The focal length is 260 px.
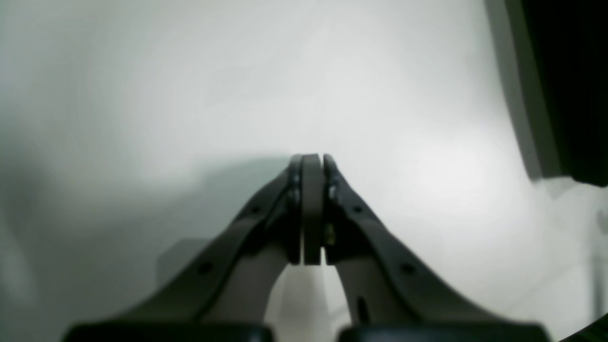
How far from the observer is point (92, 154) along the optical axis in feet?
0.442

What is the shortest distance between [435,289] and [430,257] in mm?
105

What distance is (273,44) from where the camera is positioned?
14.2 cm

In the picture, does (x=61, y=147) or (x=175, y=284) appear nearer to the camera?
(x=175, y=284)

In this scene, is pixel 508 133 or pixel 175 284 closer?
pixel 175 284

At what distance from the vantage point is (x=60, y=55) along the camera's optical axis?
0.132 m

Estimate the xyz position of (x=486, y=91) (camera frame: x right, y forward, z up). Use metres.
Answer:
(0.106, 0.154, 0.049)

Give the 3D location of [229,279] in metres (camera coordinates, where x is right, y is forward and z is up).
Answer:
(-0.019, 0.061, -0.025)

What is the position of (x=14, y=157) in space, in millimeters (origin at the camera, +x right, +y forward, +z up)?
(-151, 129, 8)

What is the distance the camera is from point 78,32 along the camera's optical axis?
133 millimetres

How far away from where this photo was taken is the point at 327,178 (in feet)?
0.330

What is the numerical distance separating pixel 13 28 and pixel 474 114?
0.836ft

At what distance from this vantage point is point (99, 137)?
5.31 inches

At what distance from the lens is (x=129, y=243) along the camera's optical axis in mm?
136

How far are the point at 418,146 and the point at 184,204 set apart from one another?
0.135m

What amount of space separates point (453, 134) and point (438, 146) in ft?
0.037

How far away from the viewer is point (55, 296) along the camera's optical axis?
133 mm

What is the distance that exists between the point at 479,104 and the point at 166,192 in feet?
0.609

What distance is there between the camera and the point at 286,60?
14.2cm

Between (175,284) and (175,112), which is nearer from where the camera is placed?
(175,284)

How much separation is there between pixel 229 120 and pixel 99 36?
8.1 cm
